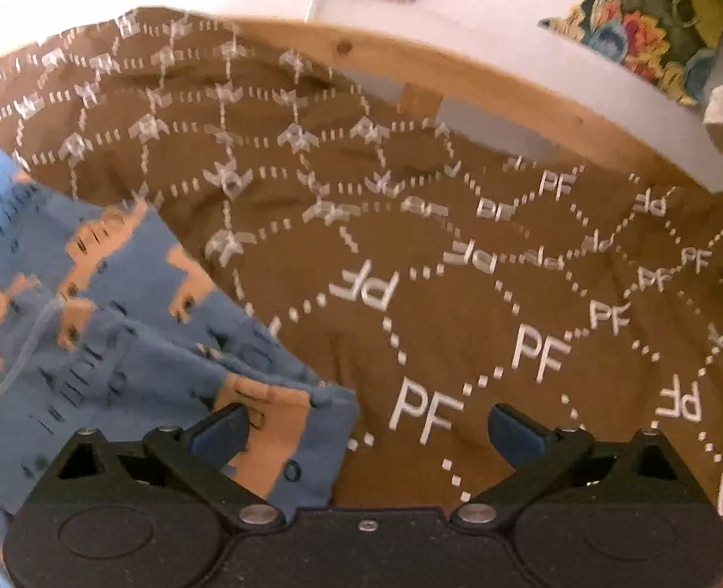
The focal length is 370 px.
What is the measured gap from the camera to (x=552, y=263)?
248mm

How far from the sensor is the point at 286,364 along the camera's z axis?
0.170 meters

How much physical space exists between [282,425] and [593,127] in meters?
0.414

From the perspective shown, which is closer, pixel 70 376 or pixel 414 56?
pixel 70 376

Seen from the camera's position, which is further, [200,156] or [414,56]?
[414,56]

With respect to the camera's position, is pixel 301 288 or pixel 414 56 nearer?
pixel 301 288

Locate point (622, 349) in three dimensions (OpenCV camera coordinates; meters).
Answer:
(0.156, 0.030, 0.181)

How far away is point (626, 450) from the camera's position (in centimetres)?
6.6

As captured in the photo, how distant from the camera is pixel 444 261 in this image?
0.724ft

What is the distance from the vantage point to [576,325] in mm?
194

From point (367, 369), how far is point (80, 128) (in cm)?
33.0

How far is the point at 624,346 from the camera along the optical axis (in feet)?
0.598

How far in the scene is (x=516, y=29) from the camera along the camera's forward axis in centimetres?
35.1

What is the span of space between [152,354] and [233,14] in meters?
0.581

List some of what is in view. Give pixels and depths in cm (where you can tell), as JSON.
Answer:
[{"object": "blanket", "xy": [514, 272], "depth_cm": 22.3}, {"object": "pants", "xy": [115, 362], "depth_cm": 15.1}, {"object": "flowered fabric", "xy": [654, 23]}]

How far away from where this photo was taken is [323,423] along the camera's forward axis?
0.146 meters

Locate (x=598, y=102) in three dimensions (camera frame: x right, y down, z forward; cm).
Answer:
(29.3, -24.6, 35.4)

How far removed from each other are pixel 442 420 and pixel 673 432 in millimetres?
133
